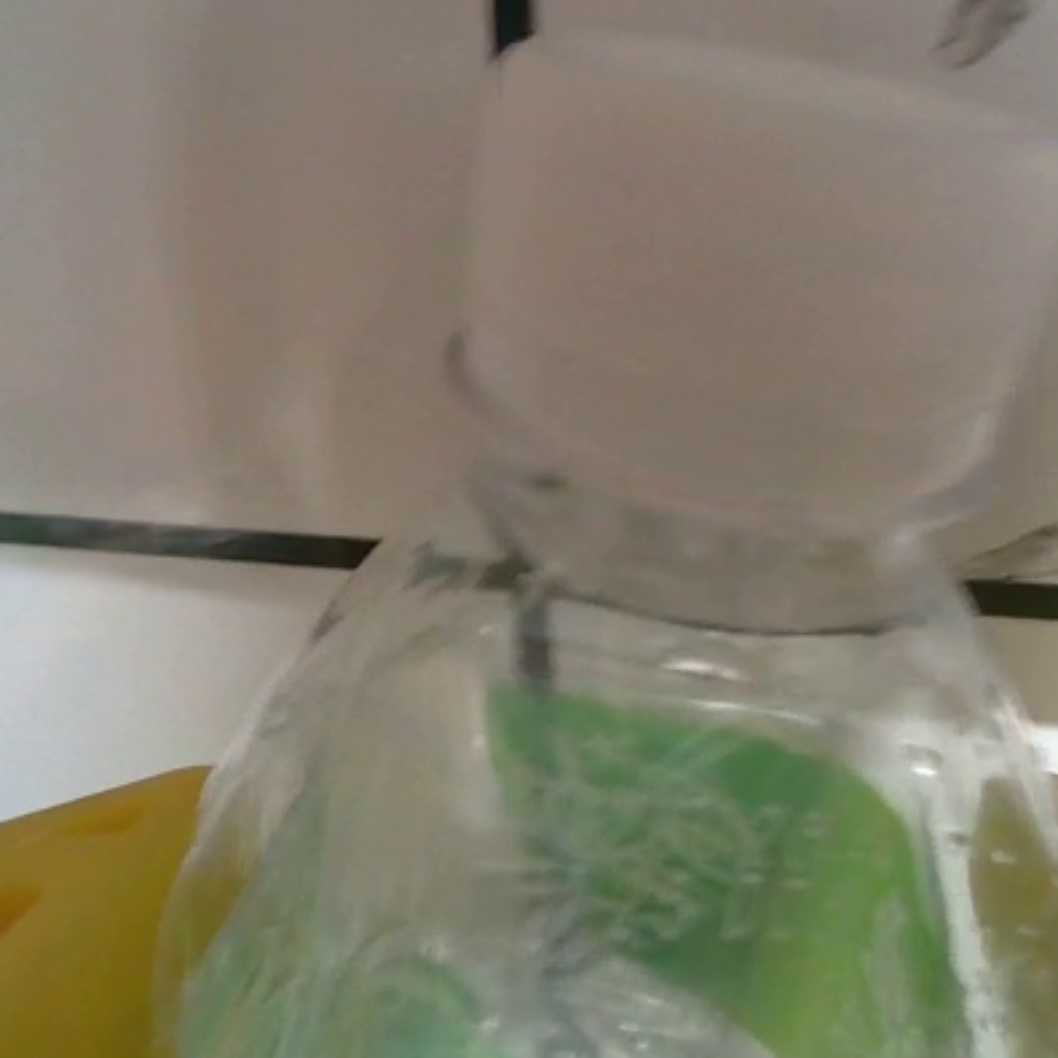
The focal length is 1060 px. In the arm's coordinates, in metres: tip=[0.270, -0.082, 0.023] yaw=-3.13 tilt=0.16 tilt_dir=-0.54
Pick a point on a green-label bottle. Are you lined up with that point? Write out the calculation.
Green-label bottle: at (646, 858)
Where the gripper would land: (616, 820)
Error right in the image: about 0.004 m
Error up in the image: about 0.007 m (as if seen from straight overhead; perspective puts the point's pixel below the landing spot)
Image right, in the arm's axes = (cos(yaw), sin(yaw)) = (cos(-3.13), sin(-3.13)) = (-1.000, -0.012)
Image up, in the arm's axes = (-sin(yaw), cos(yaw)) = (0.012, -1.000)
Move = error right * image right + error up * image up = 0.004 * (-1.000, -0.012) + 0.007 * (0.012, -1.000) = (-0.004, -0.007) m
Goal = tip + move = (0.270, -0.082) + (-0.004, -0.007) = (0.266, -0.089) m
Distance to move = sqrt((-0.004)^2 + (-0.007)^2) = 0.008 m
Lined up (within 0.02 m)? 0.008 < 0.02, so yes
